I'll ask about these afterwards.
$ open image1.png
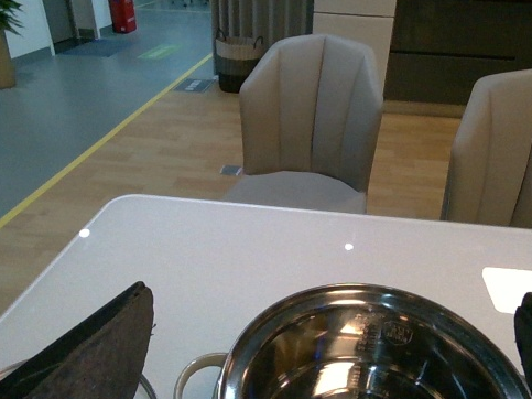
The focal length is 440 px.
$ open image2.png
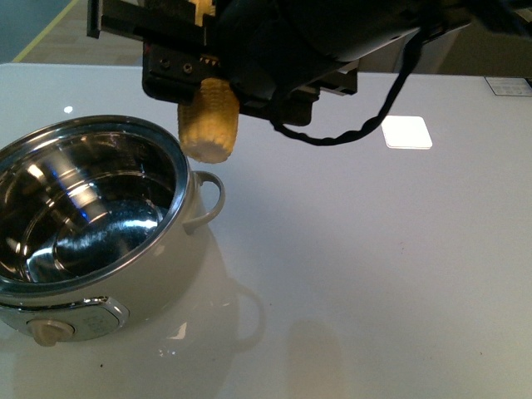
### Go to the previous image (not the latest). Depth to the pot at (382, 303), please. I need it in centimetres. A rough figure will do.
40

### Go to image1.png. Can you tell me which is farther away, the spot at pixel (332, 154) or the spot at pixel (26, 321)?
spot at pixel (332, 154)

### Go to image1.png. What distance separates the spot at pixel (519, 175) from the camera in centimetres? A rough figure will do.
110

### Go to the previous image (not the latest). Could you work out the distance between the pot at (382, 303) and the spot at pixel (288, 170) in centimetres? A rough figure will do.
127

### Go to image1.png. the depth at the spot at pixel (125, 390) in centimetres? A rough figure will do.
9

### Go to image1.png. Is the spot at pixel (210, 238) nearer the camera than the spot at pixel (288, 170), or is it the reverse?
spot at pixel (210, 238)

